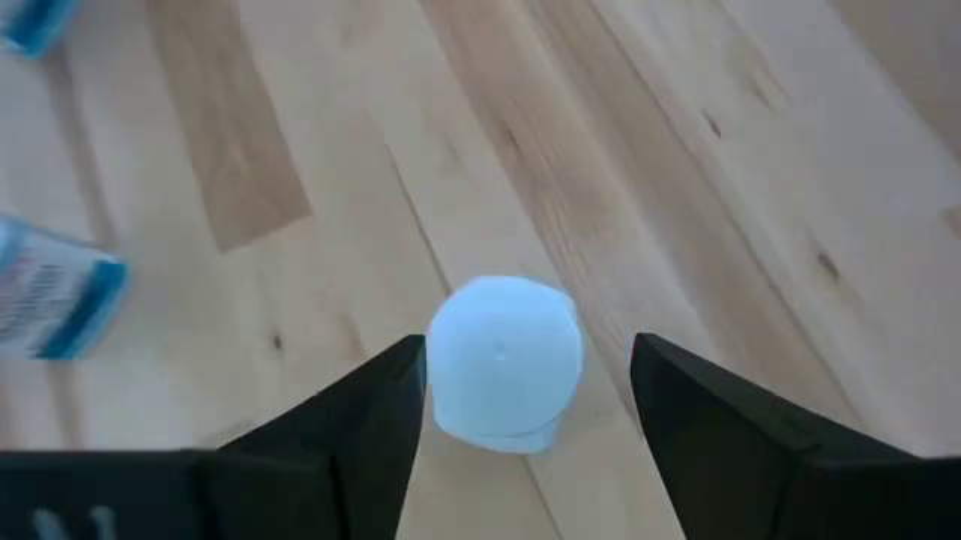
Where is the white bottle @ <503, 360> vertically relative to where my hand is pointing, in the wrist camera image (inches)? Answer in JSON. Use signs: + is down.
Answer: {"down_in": 0.2}
